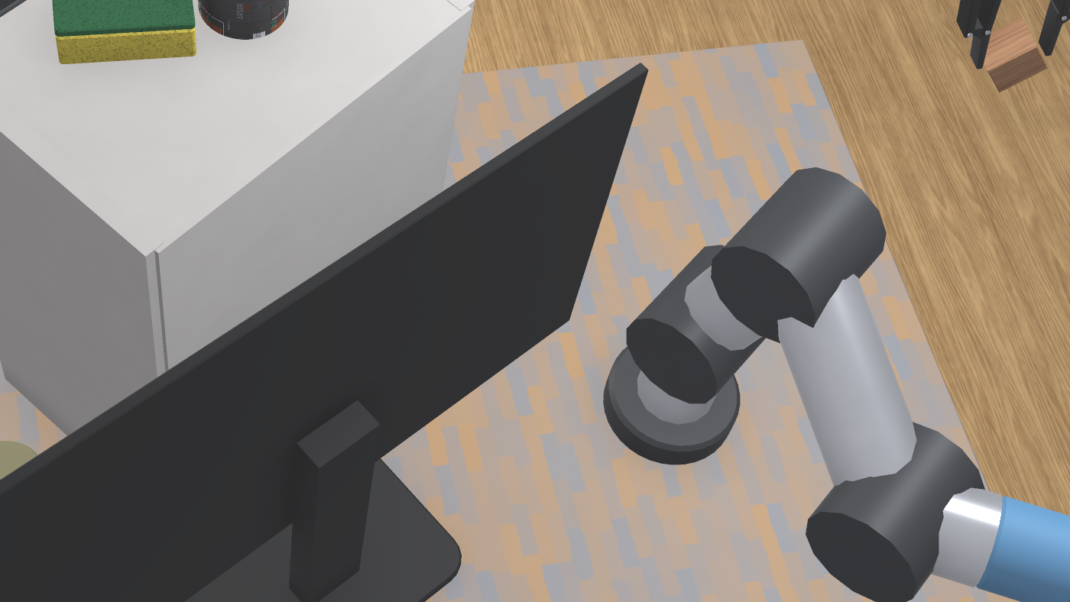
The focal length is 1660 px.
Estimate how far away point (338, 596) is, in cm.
138.8
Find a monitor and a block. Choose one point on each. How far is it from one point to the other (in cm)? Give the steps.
Monitor: at (316, 402), depth ≈ 113.4 cm
Block: at (1013, 55), depth ≈ 138.9 cm
Offset in the image plane ≈ 61.5 cm
Depth offset = 138.9 − 113.4 = 25.5 cm
Straight-line distance = √(offset in the image plane² + depth offset²) = √(61.5² + 25.5²) = 66.6 cm
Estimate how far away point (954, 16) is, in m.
3.085
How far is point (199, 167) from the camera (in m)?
1.086
